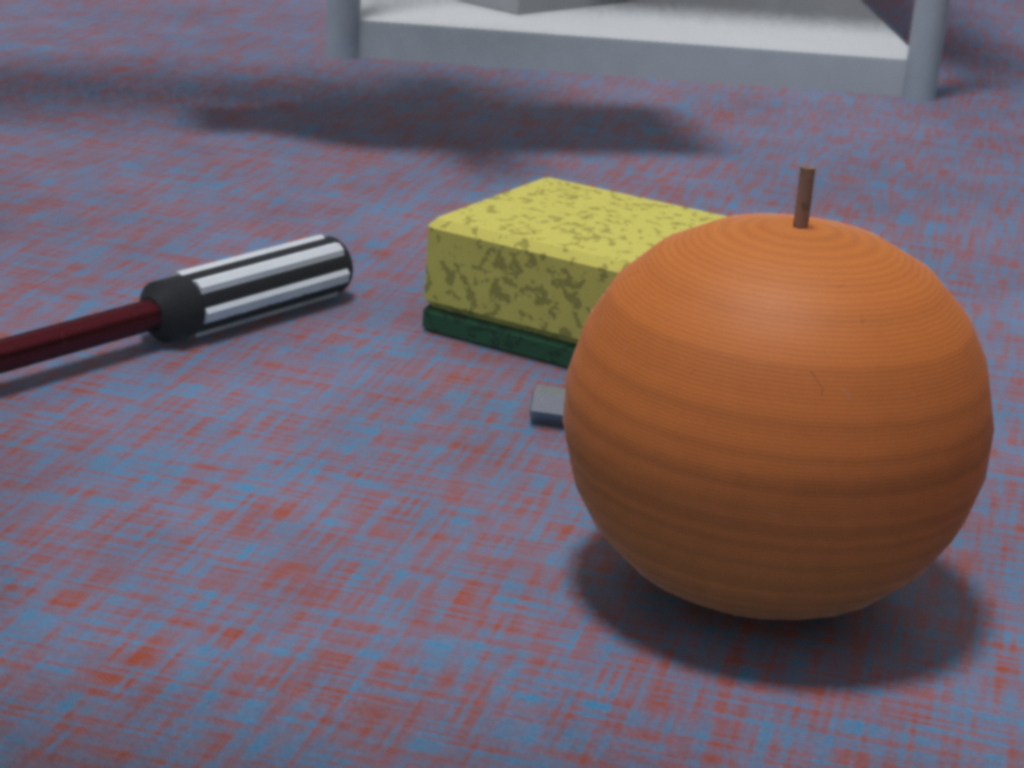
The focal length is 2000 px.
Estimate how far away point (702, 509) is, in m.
0.312
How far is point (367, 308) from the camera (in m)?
0.483
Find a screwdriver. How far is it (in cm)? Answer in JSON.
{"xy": [199, 301], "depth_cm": 44.6}
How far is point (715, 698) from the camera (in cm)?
31.5
